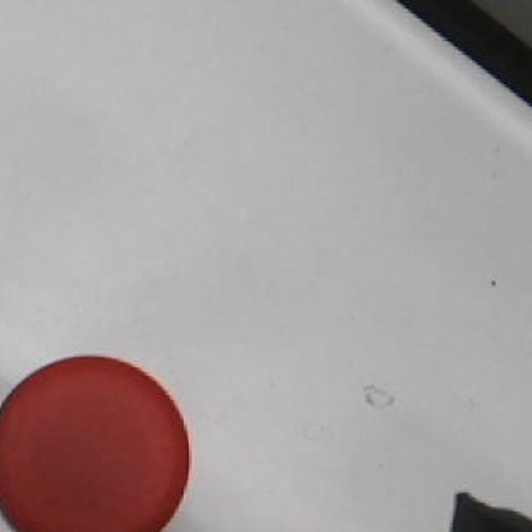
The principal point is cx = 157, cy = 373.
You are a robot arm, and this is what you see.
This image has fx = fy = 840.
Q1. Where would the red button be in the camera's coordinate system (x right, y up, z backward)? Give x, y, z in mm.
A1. (-13, -14, -158)

